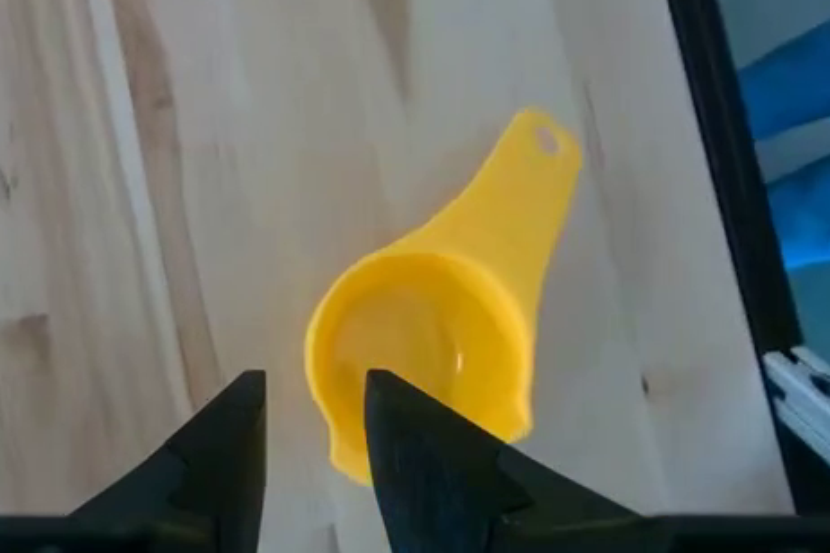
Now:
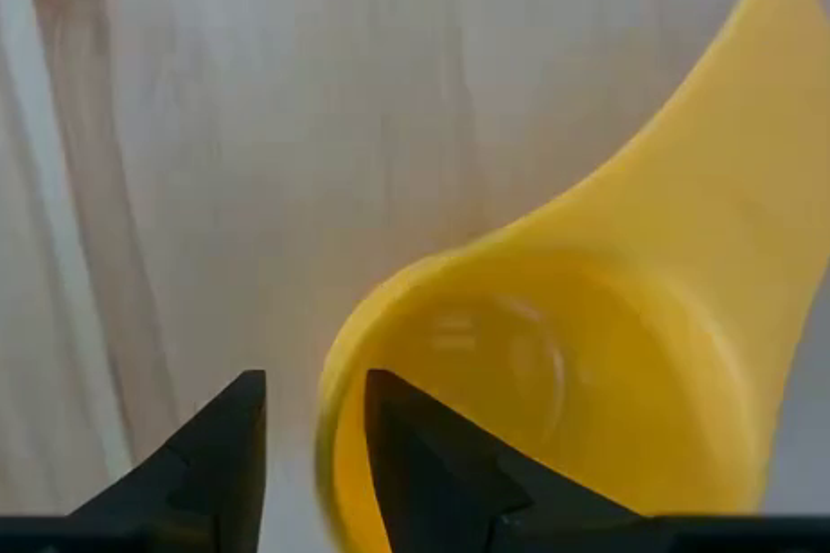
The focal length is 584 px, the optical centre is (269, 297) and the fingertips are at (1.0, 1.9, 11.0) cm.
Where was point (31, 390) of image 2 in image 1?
[128, 358]
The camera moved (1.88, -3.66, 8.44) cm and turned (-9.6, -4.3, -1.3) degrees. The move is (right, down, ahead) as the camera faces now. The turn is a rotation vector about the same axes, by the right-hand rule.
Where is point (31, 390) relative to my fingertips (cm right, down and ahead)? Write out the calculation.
Match in image 1: (128, 358)
Lens distortion: small
With the camera's turn undone = (128, 358) rotated by (9.6, 4.3, 1.3) degrees = (174, 257)
Shift in x = 174 − 31 = 143 px
Pixels from centre = 174 − 269 = -95 px
Depth = (focal length × move right − pixels from centre × move ahead) / shift = (584 × 1.88 − (-95) × 8.44) / 143 = (1097.92 − (-801.8)) / 143 = 1899.72 / 143 = 13.3 cm
Right of the camera = (x − centre x) × depth / focal length = (31 − 269) × 13.3 / 584 = -5.4 cm
Down from the camera = (y − centre y) × depth / focal length = (390 − 297) × 13.3 / 584 = 2.1 cm
Offset = (right, down, depth) − fingertips = (-5.4, 2.1, 13.3) − (1.0, 1.9, 11.0) = (-6.4, 0.2, 2.3) cm
Is that point where the fingertips would close? no
